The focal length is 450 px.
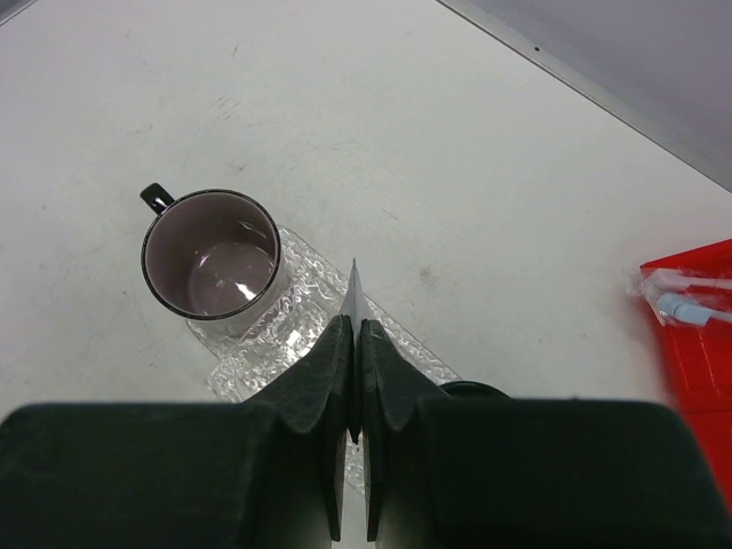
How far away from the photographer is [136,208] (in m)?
0.390

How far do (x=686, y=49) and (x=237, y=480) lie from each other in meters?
0.521

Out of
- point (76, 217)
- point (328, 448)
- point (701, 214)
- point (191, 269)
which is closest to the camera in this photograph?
point (328, 448)

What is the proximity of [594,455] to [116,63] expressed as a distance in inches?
20.66

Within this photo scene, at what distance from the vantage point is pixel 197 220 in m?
0.322

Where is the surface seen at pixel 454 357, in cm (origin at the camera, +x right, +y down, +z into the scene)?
(7.4, 6.9, 36.8)

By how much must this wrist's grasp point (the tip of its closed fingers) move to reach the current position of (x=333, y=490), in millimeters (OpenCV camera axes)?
(-3, 22, -66)

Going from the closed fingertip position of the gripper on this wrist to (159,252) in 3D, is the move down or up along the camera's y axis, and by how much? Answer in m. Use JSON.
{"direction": "up", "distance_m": 0.033}

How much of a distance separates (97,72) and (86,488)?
1.672ft

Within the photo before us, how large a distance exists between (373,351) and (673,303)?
30.8 cm

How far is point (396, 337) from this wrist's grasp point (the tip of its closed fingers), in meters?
0.223

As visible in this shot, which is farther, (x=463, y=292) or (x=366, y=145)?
(x=366, y=145)

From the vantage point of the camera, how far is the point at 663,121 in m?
0.460

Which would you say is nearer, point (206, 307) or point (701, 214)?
point (206, 307)

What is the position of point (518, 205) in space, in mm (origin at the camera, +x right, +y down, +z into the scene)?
(142, -62, 413)

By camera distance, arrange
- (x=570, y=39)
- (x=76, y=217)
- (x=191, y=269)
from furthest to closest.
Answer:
(x=570, y=39) → (x=76, y=217) → (x=191, y=269)

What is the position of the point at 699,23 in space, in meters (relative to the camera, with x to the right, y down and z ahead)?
(0.285, -0.212, 0.378)

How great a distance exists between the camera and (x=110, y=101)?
42.1 cm

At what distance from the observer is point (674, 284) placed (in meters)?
0.334

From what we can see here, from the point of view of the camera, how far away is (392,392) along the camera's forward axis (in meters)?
0.084

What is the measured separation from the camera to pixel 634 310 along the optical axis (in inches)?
15.32

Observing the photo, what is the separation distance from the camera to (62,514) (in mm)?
29

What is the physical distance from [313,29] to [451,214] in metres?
0.242

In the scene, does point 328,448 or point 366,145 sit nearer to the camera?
point 328,448

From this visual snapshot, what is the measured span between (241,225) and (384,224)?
0.125 meters

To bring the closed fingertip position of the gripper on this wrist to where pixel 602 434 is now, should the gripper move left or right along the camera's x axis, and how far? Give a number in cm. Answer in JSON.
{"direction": "right", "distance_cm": 2.0}

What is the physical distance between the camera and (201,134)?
415 millimetres
